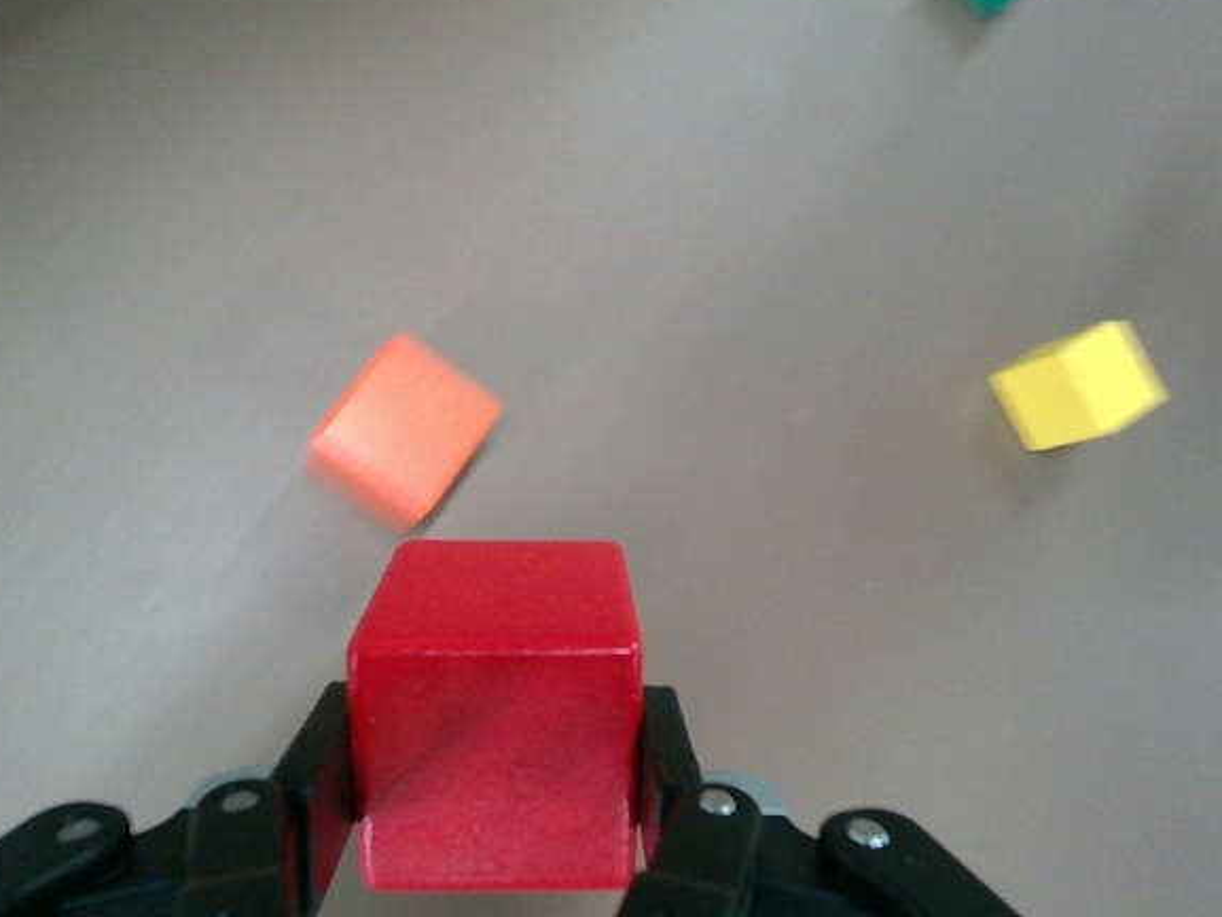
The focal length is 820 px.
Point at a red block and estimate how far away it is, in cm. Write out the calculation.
Pixel: (494, 657)
Endpoints: (352, 715), (640, 715)
Span in the image = 640 - 352 = 288 px
Real span ≈ 4.9 cm
Depth = focal length · real span / span in the image = 820 · 4.9 / 288 = 14.0 cm
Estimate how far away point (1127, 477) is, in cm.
47.6
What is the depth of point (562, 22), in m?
0.422
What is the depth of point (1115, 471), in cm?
47.4
